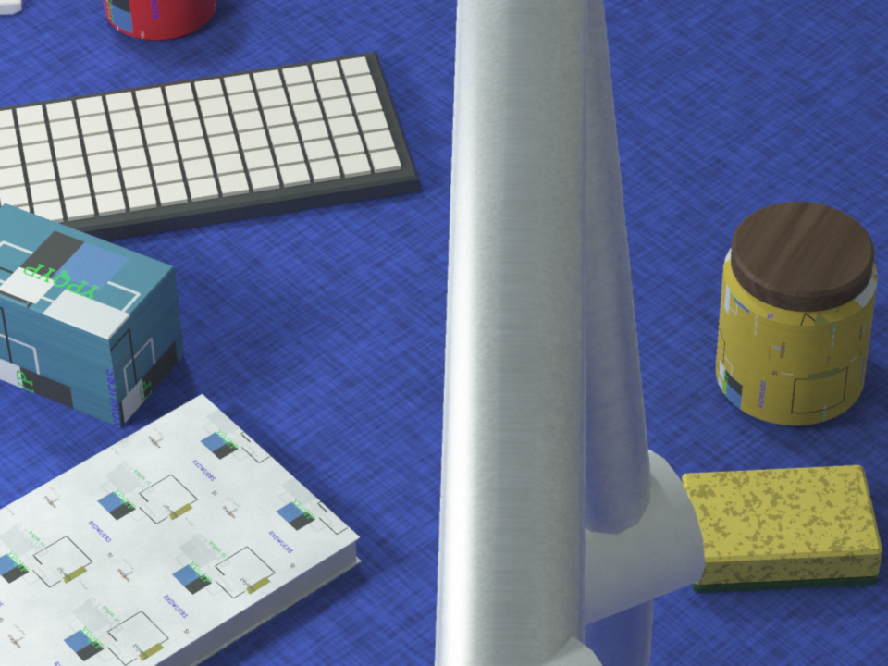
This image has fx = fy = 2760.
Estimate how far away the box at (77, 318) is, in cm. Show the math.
Physical span ~ 9.6 cm
Opposite edges: (47, 398), (107, 241)
Span in pixels = sqrt((107 - 47)**2 + (398 - 241)**2) = 168 px
Distance from the camera = focal length * physical span / span in pixels = 2760 * 9.6 / 168 = 157.7 cm
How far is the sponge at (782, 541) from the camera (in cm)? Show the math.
Physical span ~ 6.7 cm
Opposite edges: (779, 469), (785, 589)
Span in pixels = sqrt((785 - 779)**2 + (589 - 469)**2) = 120 px
Distance from the camera = focal length * physical span / span in pixels = 2760 * 6.7 / 120 = 154.1 cm
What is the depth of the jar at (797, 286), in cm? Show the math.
Physical span ~ 12.5 cm
Opposite edges: (780, 424), (809, 203)
Span in pixels = sqrt((809 - 780)**2 + (424 - 203)**2) = 223 px
Distance from the camera = focal length * physical span / span in pixels = 2760 * 12.5 / 223 = 154.7 cm
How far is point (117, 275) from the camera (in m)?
1.554
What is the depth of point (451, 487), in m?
0.952
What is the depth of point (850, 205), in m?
1.696
